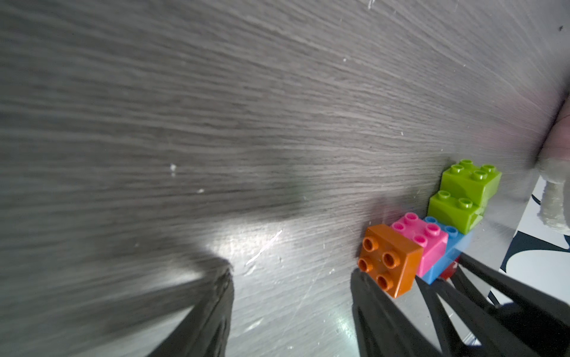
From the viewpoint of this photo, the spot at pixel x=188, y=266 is 8.4 cm away.
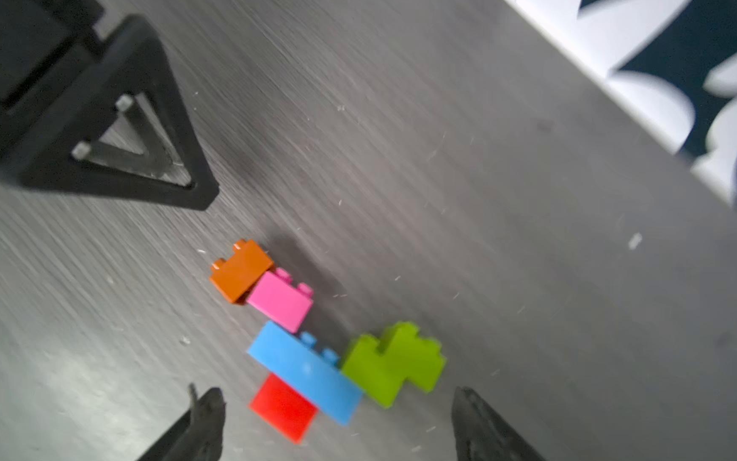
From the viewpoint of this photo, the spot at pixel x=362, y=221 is 21.2 cm away.
